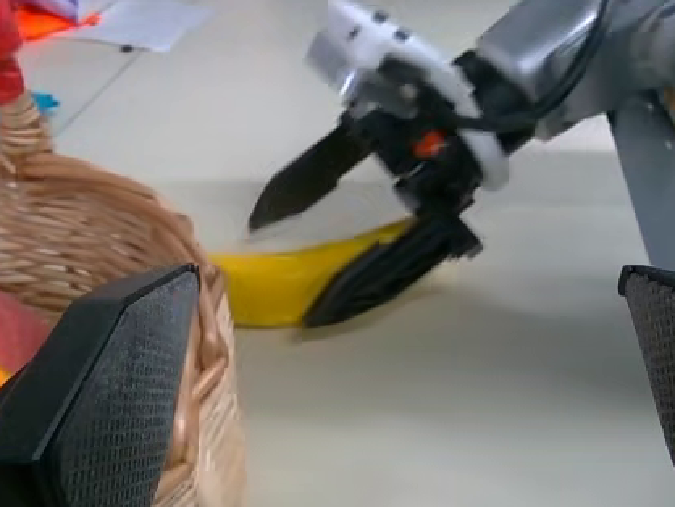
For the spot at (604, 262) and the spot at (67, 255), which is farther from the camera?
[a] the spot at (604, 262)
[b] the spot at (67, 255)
a
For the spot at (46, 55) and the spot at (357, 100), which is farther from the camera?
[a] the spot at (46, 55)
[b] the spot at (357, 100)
a
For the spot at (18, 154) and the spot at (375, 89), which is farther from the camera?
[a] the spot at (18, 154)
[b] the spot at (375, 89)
b
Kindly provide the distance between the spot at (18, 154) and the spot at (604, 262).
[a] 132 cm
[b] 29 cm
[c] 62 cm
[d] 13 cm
b
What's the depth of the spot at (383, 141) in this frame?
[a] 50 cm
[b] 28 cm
b
